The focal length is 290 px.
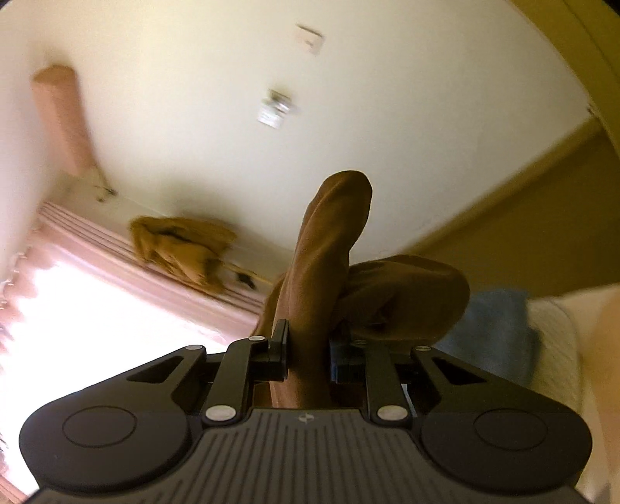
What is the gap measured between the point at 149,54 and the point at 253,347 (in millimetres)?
1380

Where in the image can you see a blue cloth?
(496, 330)

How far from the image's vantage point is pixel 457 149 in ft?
3.294

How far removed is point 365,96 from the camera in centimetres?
93.4

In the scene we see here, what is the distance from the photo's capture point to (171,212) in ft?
6.335

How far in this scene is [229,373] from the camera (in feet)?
0.250

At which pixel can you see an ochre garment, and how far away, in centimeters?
[182,248], 171.1 centimeters

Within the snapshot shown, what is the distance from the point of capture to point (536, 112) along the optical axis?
2.341 ft

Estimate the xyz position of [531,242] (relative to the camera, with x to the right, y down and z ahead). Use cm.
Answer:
(83.3, -7.8, 85.6)

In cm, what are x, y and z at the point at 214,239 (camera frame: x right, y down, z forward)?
(-64.1, -16.6, 187.8)

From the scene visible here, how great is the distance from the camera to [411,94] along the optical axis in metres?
0.868

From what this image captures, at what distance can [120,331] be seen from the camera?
5.701ft

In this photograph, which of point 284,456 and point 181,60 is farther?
point 181,60

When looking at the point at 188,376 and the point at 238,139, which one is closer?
the point at 188,376

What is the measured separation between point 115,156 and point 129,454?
6.660 ft

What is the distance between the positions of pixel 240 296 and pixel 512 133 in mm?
1914

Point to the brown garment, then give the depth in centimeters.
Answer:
[329,240], 12.3 centimeters

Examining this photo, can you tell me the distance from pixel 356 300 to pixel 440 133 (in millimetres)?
1105

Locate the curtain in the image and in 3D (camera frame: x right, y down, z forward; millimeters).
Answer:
(78,310), at (-1737, 353, 1638)

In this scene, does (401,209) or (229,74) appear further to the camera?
(401,209)

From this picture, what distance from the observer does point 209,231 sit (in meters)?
1.854
